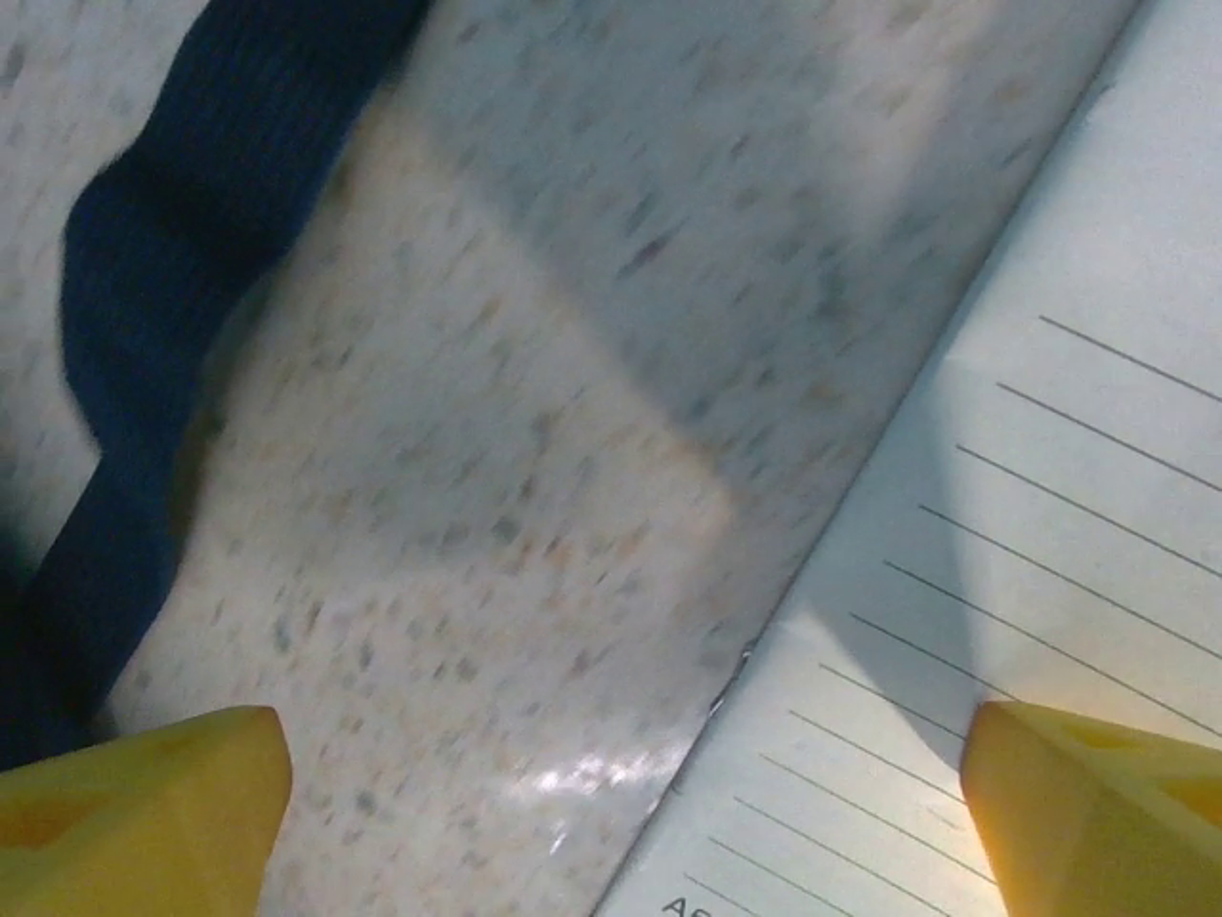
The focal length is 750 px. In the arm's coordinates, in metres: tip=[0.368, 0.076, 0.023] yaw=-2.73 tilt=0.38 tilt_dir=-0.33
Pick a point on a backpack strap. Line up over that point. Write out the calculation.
Backpack strap: at (151, 287)
Where the gripper would land: (651, 692)
Offset right in the picture ≈ -0.067 m
Offset up in the picture ≈ 0.057 m
Picture right, in the arm's axes = (cos(yaw), sin(yaw)) = (cos(-2.73), sin(-2.73)) = (-0.916, -0.400)
Picture up, in the arm's axes = (-sin(yaw), cos(yaw)) = (0.400, -0.916)
Move = offset right × picture right + offset up × picture up = -0.067 × (-0.916, -0.400) + 0.057 × (0.400, -0.916) = (0.084, -0.025) m
Target = tip + move = (0.368, 0.076) + (0.084, -0.025) = (0.452, 0.051) m
Length of the move = √(0.084² + (-0.025)²) = 0.088 m
Already lined up (within 0.02 m)? 0.088 ≥ 0.02, so no
